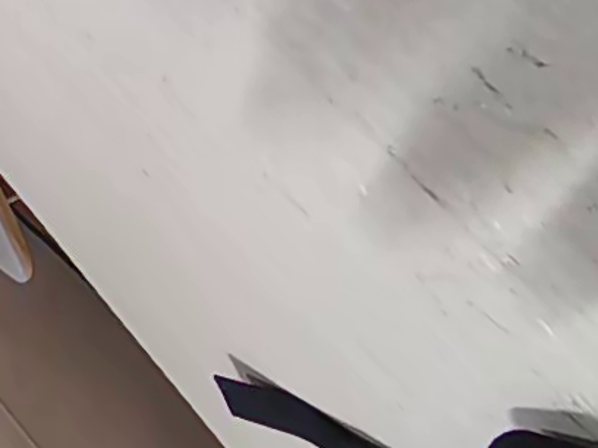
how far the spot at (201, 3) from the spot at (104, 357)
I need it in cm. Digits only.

33.6

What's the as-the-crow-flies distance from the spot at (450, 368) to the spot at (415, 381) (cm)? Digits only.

2.2

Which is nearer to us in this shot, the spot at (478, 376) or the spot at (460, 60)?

spot at (460, 60)

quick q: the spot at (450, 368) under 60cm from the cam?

yes

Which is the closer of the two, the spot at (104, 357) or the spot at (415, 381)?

spot at (415, 381)

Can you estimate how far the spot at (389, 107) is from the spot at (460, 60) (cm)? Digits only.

2.7

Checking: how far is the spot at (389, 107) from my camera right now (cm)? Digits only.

20.6

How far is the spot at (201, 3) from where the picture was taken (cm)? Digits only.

23.4

